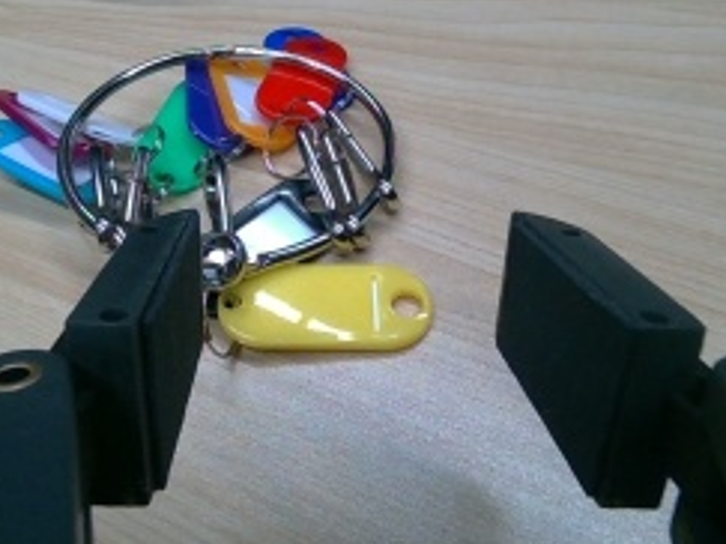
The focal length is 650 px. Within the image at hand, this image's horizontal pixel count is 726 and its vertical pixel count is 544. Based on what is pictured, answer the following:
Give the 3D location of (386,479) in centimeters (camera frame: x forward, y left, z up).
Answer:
(12.6, -0.4, -3.9)

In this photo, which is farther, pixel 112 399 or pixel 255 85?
pixel 255 85

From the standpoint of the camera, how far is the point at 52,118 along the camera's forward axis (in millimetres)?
178

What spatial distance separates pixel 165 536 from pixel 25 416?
0.070 metres

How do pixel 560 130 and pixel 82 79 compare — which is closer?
pixel 560 130

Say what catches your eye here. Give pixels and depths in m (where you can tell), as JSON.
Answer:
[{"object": "metal ring", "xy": [222, 52]}, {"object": "yellow tag", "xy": [327, 309], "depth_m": 0.144}]

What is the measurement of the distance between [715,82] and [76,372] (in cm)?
19.9

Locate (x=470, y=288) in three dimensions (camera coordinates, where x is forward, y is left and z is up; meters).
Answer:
(0.154, -0.024, -0.004)

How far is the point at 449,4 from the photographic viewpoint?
0.761 feet

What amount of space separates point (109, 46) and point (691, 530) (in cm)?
22.6

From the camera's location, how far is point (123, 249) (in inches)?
3.43

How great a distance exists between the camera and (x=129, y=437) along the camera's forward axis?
7.1cm

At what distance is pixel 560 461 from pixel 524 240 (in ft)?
0.175

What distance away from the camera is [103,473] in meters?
0.072

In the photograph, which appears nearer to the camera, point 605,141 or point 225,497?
point 225,497

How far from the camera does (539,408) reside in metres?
0.094

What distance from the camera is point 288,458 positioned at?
0.424 feet

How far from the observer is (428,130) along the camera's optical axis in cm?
18.9
